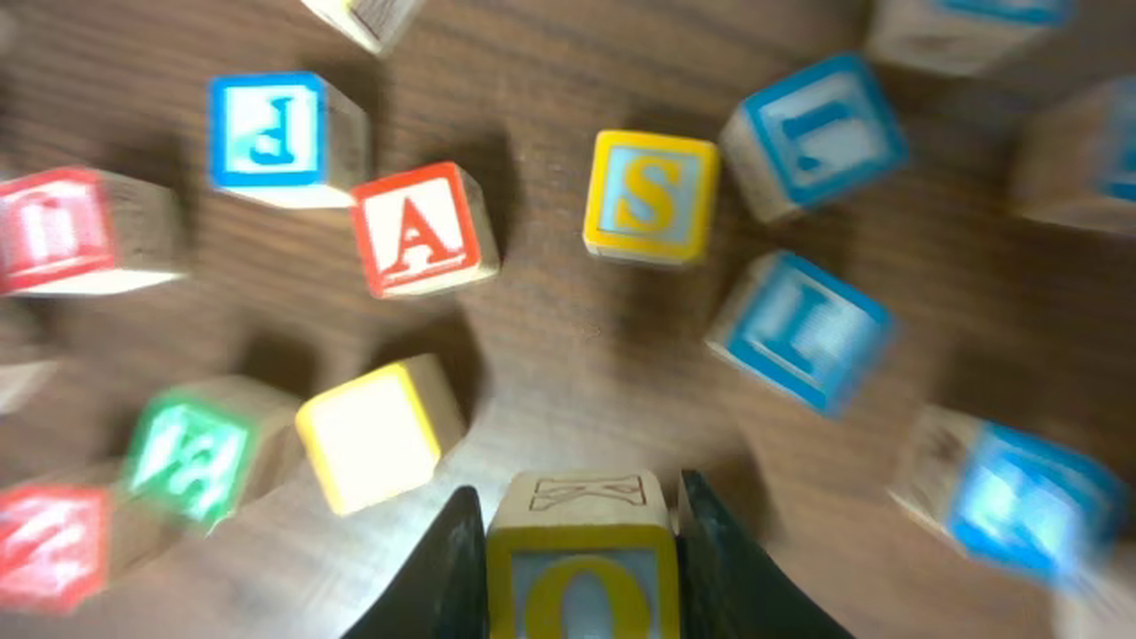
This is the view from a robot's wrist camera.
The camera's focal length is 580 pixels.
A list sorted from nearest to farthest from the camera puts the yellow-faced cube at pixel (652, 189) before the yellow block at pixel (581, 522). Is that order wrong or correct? wrong
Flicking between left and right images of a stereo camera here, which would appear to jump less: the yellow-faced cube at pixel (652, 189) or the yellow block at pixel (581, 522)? the yellow-faced cube
